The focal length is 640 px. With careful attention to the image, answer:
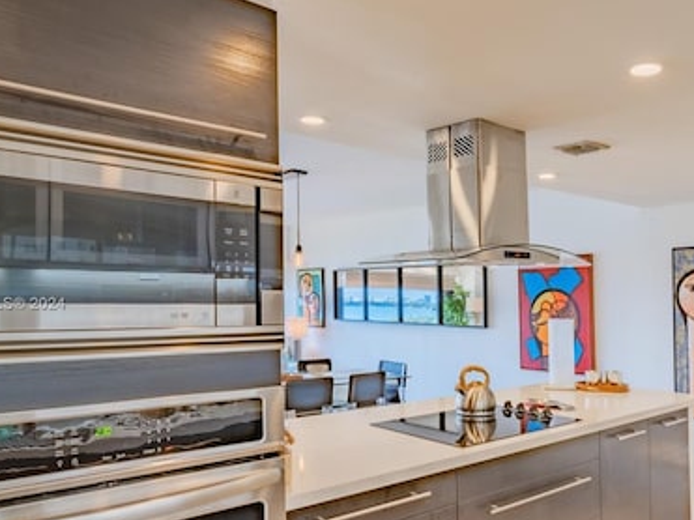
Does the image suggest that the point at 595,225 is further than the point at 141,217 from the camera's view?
Yes

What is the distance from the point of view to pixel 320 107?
2.64 m

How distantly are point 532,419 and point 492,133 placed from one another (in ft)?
4.23

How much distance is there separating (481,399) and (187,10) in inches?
79.9

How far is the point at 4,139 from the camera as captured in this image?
1323mm

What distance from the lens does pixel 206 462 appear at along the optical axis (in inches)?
60.2

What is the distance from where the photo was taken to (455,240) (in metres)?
2.91

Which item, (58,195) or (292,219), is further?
(292,219)

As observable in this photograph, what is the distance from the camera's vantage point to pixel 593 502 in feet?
8.87

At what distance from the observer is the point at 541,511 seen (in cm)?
247

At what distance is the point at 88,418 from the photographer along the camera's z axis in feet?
4.56

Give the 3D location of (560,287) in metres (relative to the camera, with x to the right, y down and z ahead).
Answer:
(1.85, 0.23, 5.37)

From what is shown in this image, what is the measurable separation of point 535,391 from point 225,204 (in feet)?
8.98

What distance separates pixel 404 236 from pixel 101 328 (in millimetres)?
5545

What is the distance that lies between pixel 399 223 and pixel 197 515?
5569 mm

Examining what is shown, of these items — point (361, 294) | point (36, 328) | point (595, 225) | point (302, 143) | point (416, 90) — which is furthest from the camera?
point (361, 294)

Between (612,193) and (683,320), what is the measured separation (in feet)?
4.01

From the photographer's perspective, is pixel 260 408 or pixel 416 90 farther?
pixel 416 90

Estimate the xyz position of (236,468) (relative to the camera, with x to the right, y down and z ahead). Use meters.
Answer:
(-0.26, 0.51, 1.57)

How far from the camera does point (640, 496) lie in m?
2.94

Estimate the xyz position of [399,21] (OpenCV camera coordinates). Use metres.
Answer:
(0.15, -0.66, 1.83)

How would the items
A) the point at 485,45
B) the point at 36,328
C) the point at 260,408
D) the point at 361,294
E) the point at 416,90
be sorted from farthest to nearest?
the point at 361,294, the point at 416,90, the point at 485,45, the point at 260,408, the point at 36,328

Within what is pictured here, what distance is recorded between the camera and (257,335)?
163 cm
